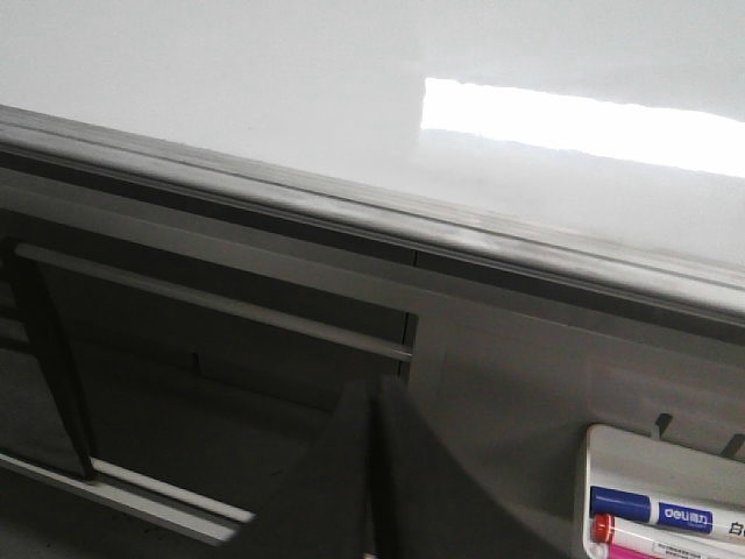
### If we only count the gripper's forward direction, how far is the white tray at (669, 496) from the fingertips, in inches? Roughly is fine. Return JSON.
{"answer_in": 6}

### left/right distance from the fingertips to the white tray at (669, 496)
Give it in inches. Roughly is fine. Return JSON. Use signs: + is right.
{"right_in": 7}

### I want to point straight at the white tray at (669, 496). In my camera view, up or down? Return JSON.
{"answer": "down"}

